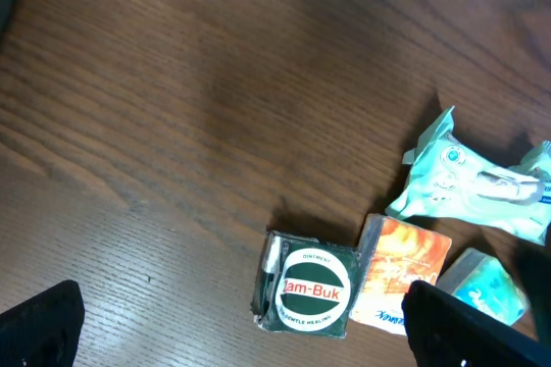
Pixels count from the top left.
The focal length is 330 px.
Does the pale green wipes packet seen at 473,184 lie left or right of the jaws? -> Right
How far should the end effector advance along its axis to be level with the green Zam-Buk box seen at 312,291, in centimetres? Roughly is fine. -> 9 centimetres
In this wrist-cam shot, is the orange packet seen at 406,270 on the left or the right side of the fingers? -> Right
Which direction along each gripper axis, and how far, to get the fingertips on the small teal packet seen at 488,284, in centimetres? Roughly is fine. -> Right 17 centimetres, then down 8 centimetres, then forward 10 centimetres
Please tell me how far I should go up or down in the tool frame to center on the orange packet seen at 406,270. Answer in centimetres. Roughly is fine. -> Down 8 centimetres
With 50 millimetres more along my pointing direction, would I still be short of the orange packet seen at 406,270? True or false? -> True
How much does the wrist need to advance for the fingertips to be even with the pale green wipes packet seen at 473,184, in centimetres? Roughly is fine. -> 12 centimetres
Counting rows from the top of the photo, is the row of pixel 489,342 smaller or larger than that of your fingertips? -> Larger
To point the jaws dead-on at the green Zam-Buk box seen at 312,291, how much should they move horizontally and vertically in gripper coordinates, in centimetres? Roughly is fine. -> Right 5 centimetres, then down 8 centimetres
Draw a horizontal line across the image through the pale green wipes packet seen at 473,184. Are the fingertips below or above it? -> Below
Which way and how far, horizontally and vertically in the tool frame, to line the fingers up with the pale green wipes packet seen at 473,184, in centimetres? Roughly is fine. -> Right 15 centimetres, then down 2 centimetres
